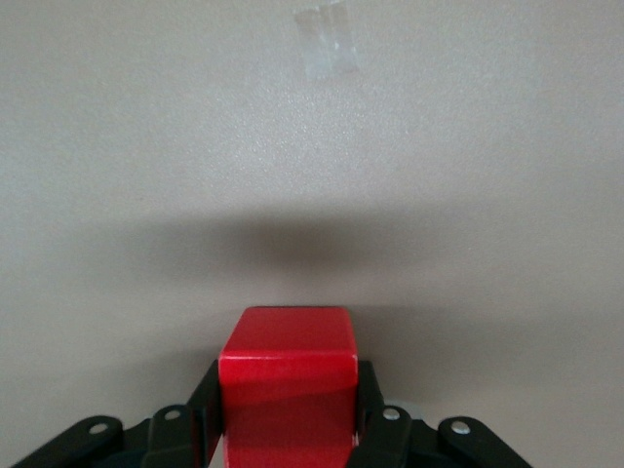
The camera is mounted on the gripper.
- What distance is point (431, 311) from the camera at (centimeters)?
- about 18.0 centimeters
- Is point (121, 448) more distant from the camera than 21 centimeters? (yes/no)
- no
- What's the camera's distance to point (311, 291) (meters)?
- about 0.178 meters
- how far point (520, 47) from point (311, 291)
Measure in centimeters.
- about 14.2 centimeters
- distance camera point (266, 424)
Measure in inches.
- about 5.4 inches
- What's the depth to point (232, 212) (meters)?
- about 0.172 meters
